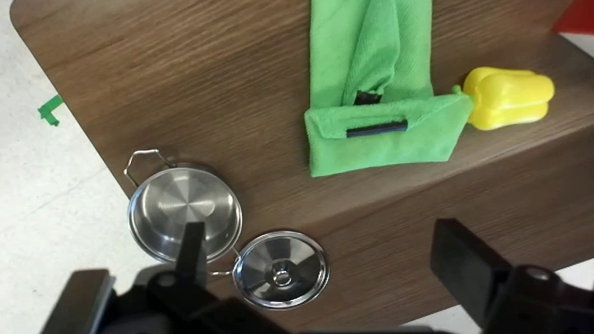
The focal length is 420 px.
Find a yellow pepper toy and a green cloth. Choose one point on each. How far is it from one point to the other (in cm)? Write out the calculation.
Yellow pepper toy: pixel (507, 98), depth ≈ 30.1 cm
Green cloth: pixel (373, 66), depth ≈ 30.5 cm
Difference across the image ≈ 9.8 cm
Depth difference = 30.5 - 30.1 = 0.4 cm
Distance = √(difference across the image² + depth difference²) = √(9.8² + 0.4²) = 9.8 cm
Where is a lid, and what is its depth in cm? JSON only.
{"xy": [281, 270], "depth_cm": 42.4}
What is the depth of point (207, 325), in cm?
9.7
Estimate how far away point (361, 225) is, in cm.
40.7
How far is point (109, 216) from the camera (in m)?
1.16
